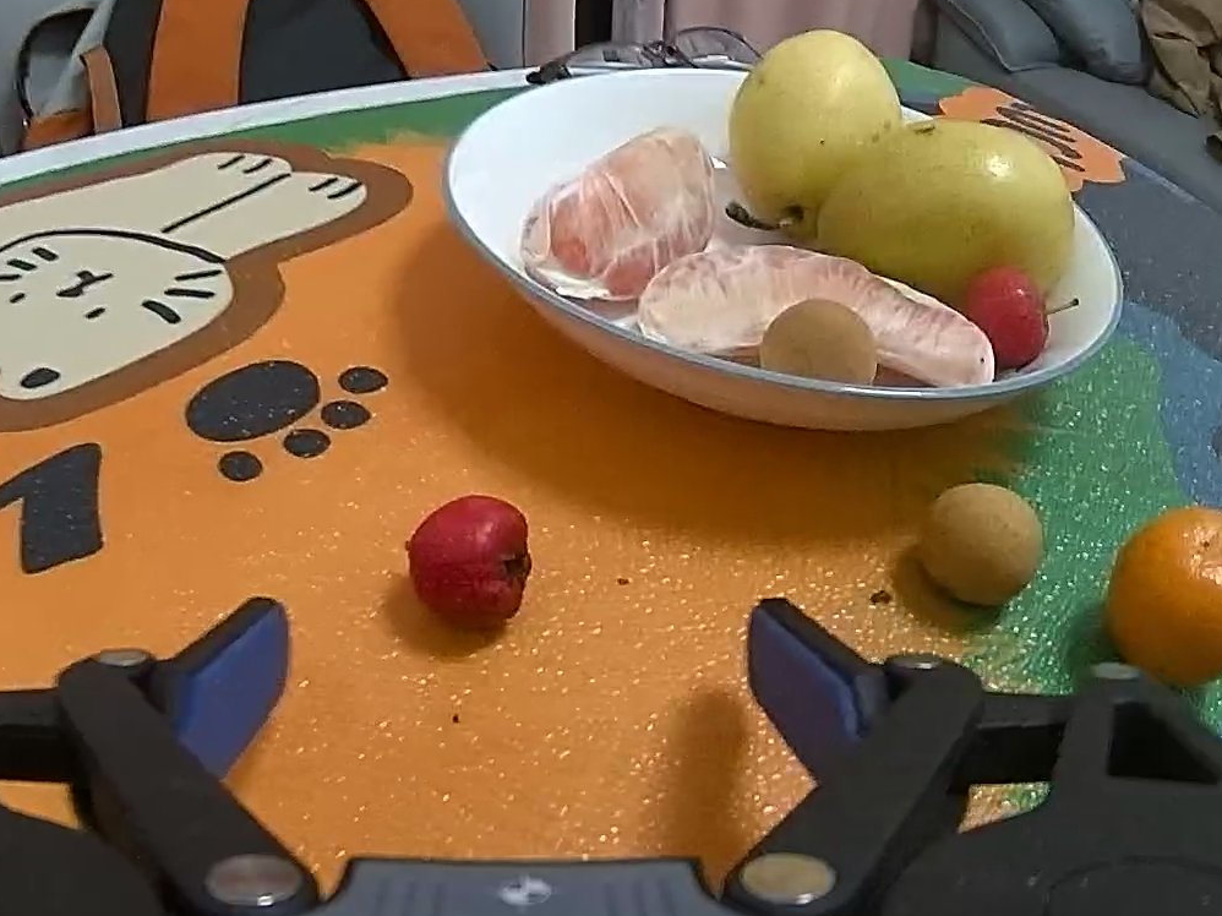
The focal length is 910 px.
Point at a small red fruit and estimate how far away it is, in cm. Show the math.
Pixel: (472, 561)
Edge pixels: (468, 495), (468, 630)
Size in pixels = 630 - 495 = 135 px
True size: about 2.6 cm
Distance from the camera = focal length * true size / size in pixels = 910 * 2.6 / 135 = 17.5 cm
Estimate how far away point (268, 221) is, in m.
0.314
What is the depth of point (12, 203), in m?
0.334
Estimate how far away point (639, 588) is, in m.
0.186
